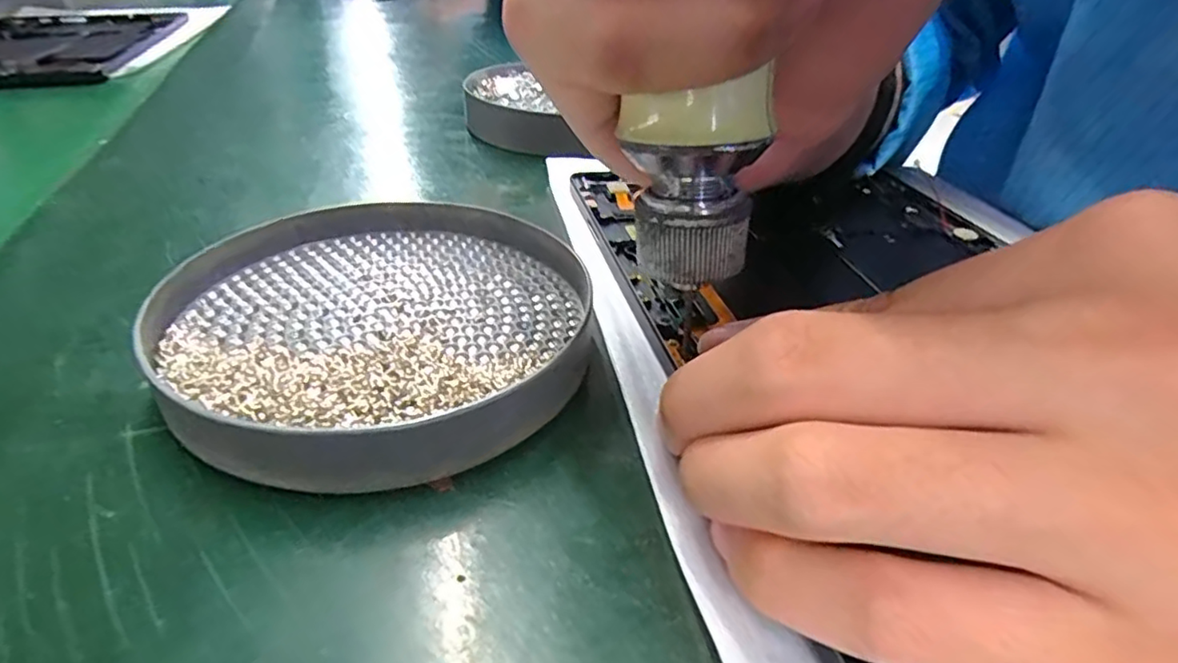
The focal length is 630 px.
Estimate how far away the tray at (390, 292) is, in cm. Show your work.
Endpoints: (133, 346), (591, 346)
Physical span ≈ 12.9 cm
Span in the image = 591 - 133 = 458 px
Distance = focal length * physical span / span in the image = 630 * 12.9 / 458 = 17.7 cm
